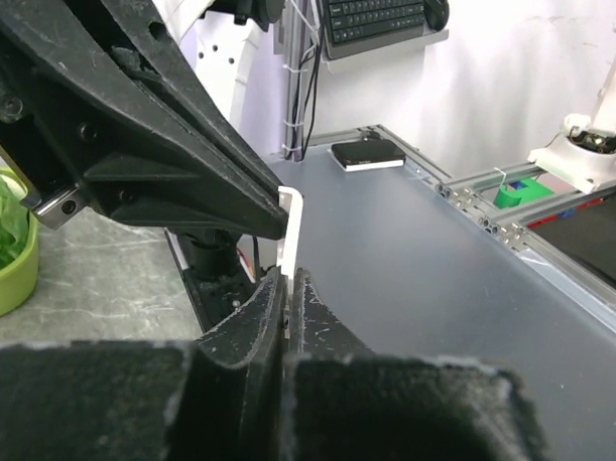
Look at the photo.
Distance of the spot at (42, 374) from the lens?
around 3.3 centimeters
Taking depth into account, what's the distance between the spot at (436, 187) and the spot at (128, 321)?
around 59.9 centimeters
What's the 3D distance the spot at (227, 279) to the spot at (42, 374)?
around 52.4 centimeters
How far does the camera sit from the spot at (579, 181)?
around 76.0 centimeters
